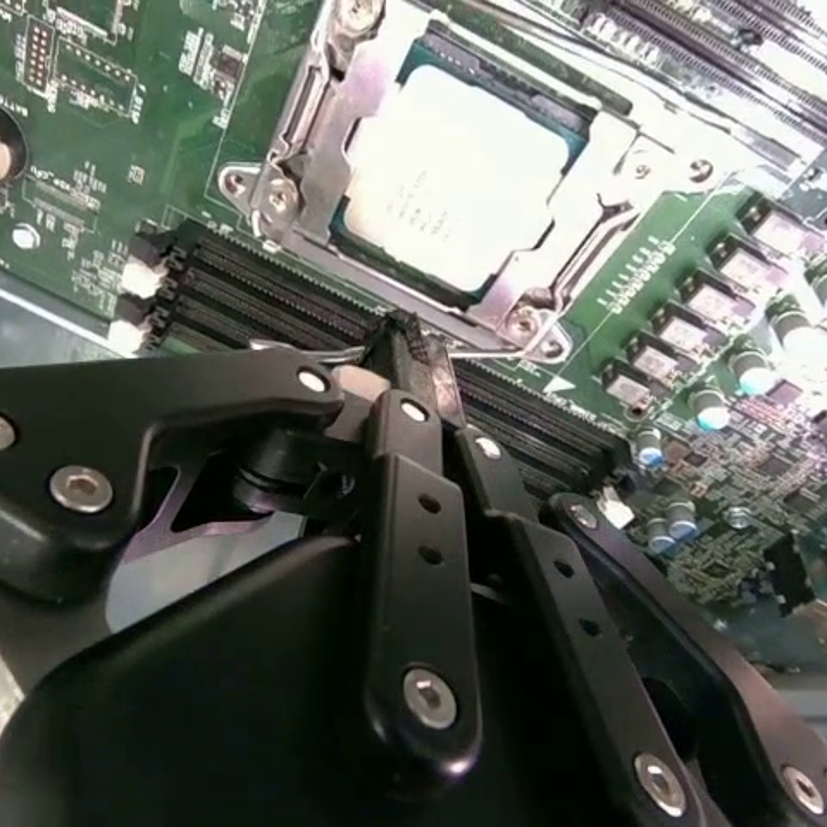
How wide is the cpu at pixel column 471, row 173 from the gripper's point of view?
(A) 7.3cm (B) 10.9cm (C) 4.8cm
(C) 4.8cm
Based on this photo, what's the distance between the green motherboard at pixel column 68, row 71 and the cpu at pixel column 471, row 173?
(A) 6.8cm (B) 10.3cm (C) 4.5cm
(B) 10.3cm
